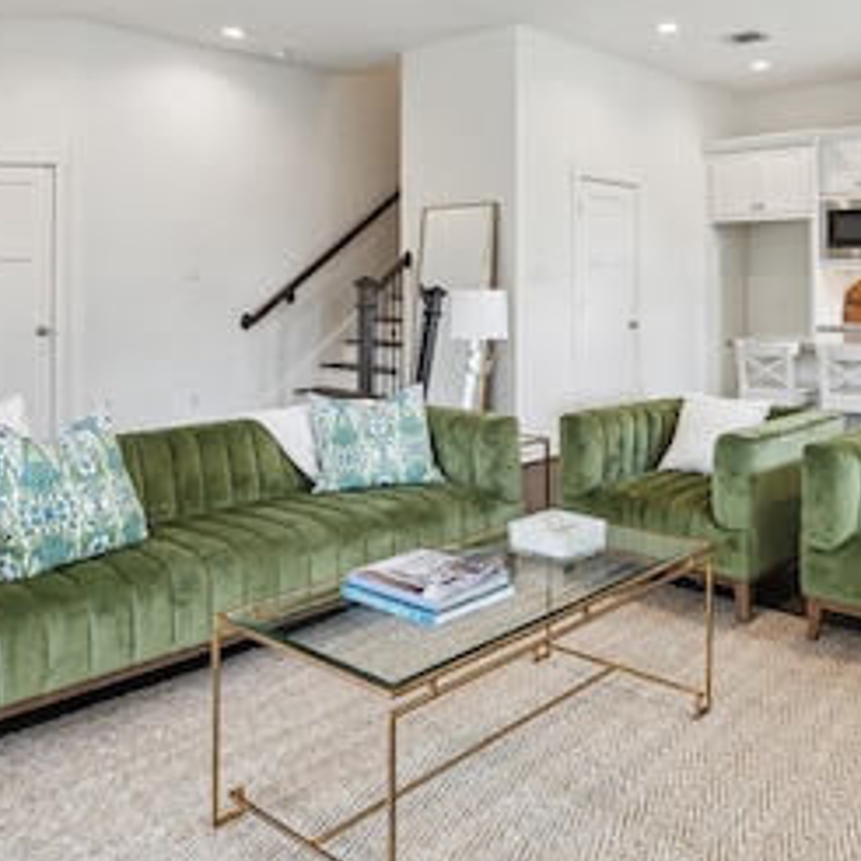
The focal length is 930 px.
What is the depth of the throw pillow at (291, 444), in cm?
360.9
